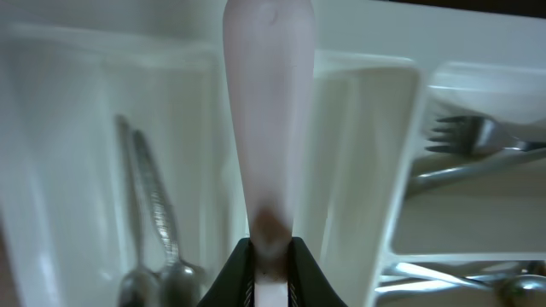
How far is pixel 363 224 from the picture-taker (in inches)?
7.53

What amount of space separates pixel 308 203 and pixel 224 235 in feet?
0.198

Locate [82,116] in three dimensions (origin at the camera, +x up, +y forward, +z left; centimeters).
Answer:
(2.1, 15.4, 10.8)

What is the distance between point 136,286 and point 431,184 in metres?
0.217

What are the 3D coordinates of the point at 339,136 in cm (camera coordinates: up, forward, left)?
(1.0, 16.7, -4.0)

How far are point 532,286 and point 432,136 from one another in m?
0.165

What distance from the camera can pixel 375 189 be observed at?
184 mm

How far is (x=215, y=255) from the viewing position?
0.626 feet

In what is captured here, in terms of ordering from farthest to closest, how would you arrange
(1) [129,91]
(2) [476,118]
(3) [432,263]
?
1. (3) [432,263]
2. (2) [476,118]
3. (1) [129,91]

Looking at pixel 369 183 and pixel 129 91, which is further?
pixel 369 183

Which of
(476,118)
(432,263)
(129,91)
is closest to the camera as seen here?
(129,91)

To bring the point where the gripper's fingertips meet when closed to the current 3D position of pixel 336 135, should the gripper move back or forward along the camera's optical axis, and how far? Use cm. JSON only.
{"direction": "forward", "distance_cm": 7.2}

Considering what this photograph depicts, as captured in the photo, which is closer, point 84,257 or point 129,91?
point 129,91

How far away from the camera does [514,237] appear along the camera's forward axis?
21.1 cm

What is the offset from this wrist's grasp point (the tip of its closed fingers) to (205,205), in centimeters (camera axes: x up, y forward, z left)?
(0.1, 8.3, 4.3)

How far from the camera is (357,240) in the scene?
0.640 ft

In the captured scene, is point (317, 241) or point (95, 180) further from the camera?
point (317, 241)

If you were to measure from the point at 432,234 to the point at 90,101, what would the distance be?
0.240 metres

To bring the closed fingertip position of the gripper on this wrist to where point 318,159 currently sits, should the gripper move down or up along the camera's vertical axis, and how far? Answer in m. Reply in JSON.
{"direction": "up", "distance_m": 0.031}

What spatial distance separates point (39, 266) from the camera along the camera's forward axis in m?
0.182

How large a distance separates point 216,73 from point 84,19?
0.071 m

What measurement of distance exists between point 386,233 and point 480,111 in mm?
101

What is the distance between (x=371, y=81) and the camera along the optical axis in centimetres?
15.8

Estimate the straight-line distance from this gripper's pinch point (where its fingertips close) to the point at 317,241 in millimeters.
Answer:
106

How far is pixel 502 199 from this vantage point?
196 millimetres

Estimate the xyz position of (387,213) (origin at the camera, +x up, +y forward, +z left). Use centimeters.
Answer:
(-4.1, 19.1, -7.9)

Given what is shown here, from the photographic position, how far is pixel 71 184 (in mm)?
166
